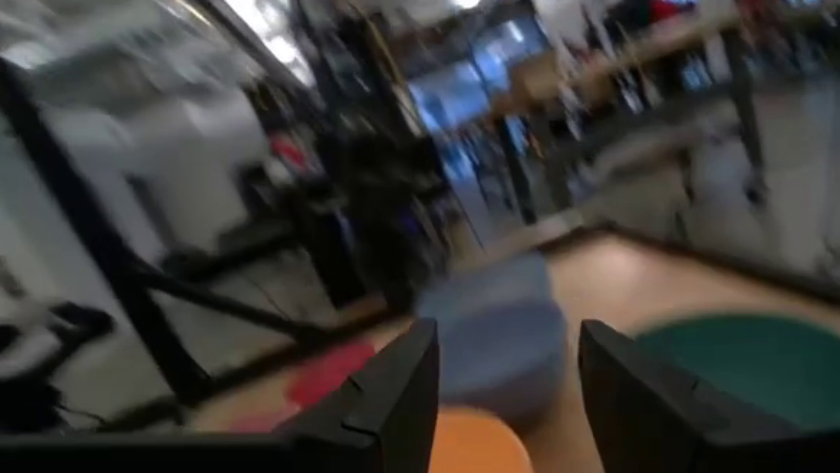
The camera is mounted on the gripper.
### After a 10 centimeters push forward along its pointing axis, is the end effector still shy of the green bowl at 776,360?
Yes.

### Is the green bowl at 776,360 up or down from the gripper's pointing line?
Down.

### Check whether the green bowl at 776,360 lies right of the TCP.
Yes.

